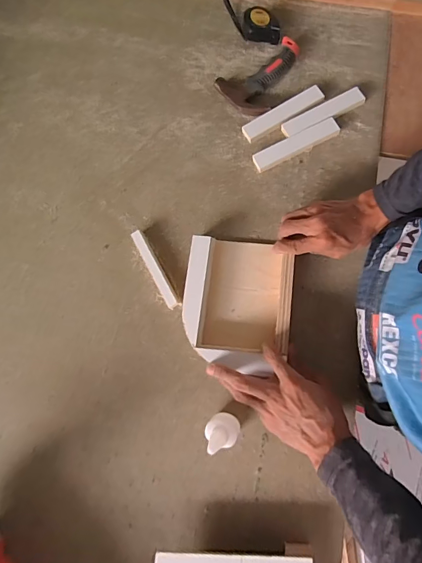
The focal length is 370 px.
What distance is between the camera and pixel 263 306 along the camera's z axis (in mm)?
548

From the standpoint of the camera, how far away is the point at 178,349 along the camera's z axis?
0.57 m

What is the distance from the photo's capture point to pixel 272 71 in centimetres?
55.7

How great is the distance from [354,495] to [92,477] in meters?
0.33

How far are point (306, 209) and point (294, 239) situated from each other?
4.6 centimetres

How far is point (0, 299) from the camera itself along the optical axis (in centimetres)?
61.3

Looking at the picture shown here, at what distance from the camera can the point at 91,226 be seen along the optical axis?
0.61 metres

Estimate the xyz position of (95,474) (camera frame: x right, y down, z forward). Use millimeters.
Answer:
(-134, 225, 568)

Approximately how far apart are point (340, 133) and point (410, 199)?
19.1cm

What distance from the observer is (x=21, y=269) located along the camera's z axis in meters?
0.62

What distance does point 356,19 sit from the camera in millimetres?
562

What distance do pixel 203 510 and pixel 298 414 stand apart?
0.579ft

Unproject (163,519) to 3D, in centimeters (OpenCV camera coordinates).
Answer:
(-4.6, 27.2, 54.4)

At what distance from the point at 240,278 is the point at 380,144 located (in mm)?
315

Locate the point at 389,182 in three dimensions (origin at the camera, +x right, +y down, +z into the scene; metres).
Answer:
(0.241, -0.134, 0.451)

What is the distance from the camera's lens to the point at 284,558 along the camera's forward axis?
493 millimetres

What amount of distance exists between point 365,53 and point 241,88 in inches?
9.31

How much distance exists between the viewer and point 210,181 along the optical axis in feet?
1.90

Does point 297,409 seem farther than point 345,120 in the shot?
No

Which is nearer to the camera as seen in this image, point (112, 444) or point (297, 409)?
point (297, 409)

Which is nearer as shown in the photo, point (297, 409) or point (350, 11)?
point (297, 409)
